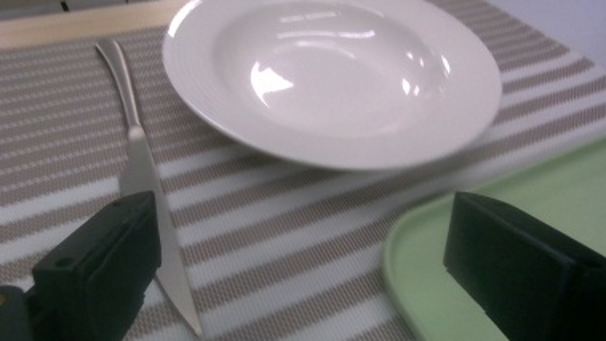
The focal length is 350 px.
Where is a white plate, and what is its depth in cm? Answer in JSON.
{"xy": [346, 80], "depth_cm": 24.4}
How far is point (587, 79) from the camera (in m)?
0.268
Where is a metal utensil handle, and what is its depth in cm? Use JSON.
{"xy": [111, 50], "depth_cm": 25.6}
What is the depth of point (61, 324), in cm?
6.3
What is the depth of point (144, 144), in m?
0.201
